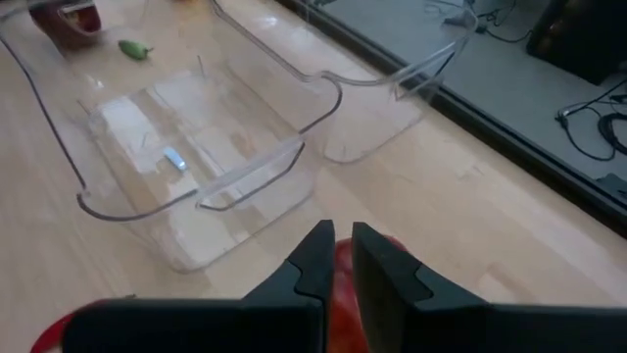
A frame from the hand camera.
Q: Judging by depth only, is the spot at (6, 191) nearer to the viewer than the spot at (79, 50)?
A: yes
Q: The spot at (38, 208) or the spot at (504, 25), farther from camera?
A: the spot at (504, 25)
Q: Need the farther of the spot at (484, 29) and the spot at (391, 336) from the camera.
A: the spot at (484, 29)
Q: how far away is the spot at (504, 25) from the spot at (484, 29)
A: approximately 174 mm
Q: What is the distance between the camera and the spot at (444, 282)?
A: approximately 66 mm
Q: How far is the spot at (79, 50) located from the spot at (6, 191)?
A: approximately 219 mm
Q: Determine the distance from the spot at (444, 282) to the spot at (391, 336).
A: approximately 17 mm
